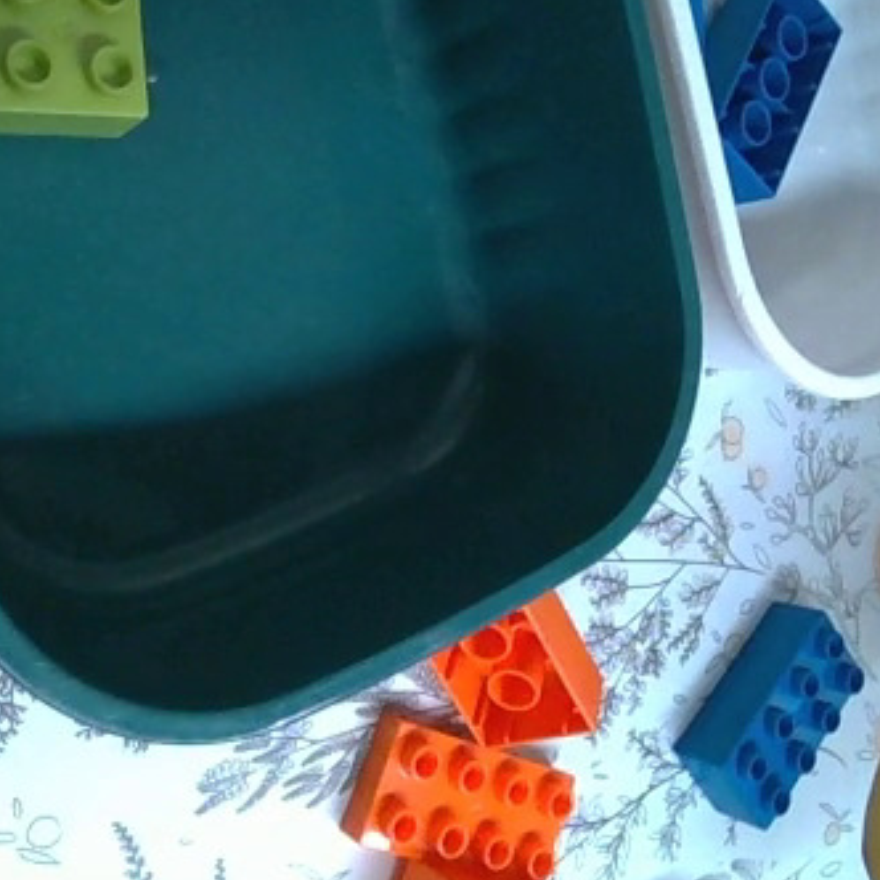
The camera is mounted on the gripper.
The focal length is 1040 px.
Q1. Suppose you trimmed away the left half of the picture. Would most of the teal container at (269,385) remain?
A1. no

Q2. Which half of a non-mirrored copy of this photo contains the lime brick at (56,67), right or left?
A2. left

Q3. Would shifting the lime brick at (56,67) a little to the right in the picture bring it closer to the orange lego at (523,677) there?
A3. yes

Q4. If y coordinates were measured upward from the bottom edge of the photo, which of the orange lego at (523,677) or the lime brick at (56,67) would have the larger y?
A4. the lime brick

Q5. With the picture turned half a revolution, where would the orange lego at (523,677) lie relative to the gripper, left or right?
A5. left

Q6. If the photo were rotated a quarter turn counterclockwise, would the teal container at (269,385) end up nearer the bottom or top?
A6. bottom

